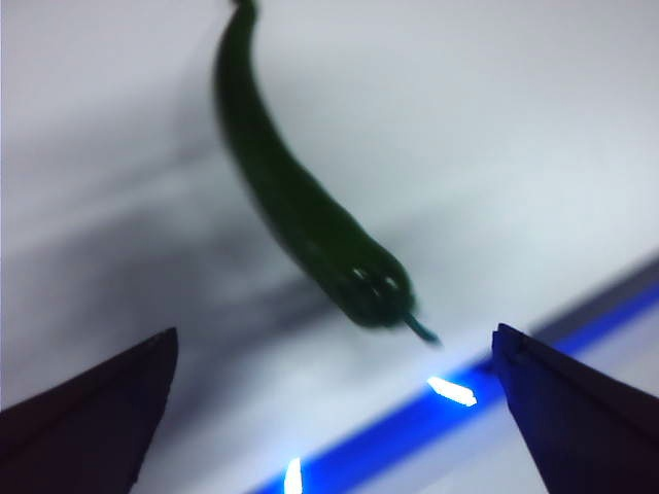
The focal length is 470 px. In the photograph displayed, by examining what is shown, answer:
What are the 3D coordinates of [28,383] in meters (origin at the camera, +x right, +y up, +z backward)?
(-0.123, -0.054, -0.187)

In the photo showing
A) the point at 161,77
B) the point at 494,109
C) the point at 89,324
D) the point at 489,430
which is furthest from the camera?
the point at 494,109

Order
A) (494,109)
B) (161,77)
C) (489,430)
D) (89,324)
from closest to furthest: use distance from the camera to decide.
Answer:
(489,430) < (89,324) < (161,77) < (494,109)

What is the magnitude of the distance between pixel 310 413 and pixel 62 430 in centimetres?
14.4

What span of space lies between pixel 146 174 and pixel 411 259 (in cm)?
12.7

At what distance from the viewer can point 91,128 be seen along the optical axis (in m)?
0.207

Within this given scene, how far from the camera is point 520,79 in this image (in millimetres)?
251

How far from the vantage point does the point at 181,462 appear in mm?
66

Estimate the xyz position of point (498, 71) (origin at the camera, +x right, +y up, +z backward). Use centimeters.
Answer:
(8.6, 9.4, -24.9)

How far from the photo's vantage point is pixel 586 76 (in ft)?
0.851

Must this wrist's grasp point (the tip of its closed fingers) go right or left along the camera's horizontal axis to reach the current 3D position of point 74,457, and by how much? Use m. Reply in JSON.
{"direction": "left", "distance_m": 0.030}

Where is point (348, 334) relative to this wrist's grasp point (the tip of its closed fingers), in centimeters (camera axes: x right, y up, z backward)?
(0.5, -1.3, -8.0)

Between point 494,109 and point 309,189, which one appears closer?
point 309,189

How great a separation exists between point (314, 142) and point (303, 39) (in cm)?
5.2

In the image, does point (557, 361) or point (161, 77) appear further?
point (161, 77)

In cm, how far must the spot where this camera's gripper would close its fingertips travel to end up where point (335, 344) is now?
8.1

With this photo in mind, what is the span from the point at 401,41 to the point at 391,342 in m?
0.151

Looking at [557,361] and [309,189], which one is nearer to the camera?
[557,361]

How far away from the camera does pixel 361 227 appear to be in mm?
215

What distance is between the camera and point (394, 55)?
0.781ft

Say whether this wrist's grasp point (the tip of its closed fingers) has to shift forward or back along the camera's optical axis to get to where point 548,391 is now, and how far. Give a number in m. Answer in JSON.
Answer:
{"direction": "back", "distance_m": 0.039}

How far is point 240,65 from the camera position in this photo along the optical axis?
0.216 m

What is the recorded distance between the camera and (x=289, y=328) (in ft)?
0.683

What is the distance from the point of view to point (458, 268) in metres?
0.228

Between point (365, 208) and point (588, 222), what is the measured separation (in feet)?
0.397

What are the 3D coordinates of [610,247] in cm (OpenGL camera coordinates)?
(14.3, 0.0, -24.7)

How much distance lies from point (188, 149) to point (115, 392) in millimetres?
147
